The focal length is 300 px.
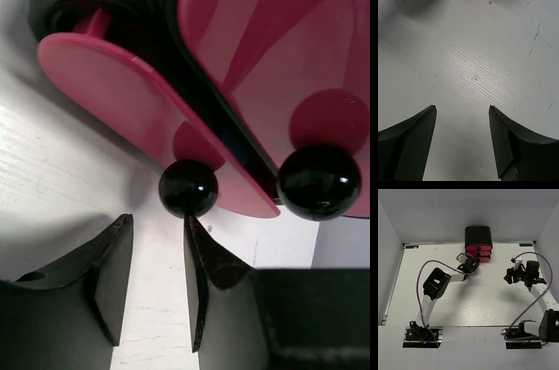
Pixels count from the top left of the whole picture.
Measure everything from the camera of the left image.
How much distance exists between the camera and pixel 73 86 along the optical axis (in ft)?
0.377

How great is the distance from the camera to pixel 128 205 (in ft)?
0.570

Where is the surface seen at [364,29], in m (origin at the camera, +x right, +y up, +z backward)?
(0.041, 0.035, -0.071)

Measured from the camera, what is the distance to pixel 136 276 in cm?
18.4

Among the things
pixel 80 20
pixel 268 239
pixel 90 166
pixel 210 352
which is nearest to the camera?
pixel 210 352

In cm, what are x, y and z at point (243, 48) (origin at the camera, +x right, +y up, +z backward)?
(1.6, 3.8, -8.5)

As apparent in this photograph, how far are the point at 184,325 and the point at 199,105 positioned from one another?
18.2 cm

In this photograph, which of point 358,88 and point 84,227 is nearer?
point 358,88

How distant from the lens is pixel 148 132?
134mm

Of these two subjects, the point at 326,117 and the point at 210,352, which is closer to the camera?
the point at 210,352

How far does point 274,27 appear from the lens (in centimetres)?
7.6

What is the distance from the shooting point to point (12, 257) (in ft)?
0.396

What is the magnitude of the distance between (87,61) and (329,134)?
0.087 metres

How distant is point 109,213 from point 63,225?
2.8cm

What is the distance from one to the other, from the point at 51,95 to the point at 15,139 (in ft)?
0.085

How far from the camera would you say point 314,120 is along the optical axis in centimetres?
10.6

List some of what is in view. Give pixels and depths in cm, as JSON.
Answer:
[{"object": "bottom knob", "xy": [188, 188], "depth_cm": 13.9}]

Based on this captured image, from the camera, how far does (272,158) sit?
141mm
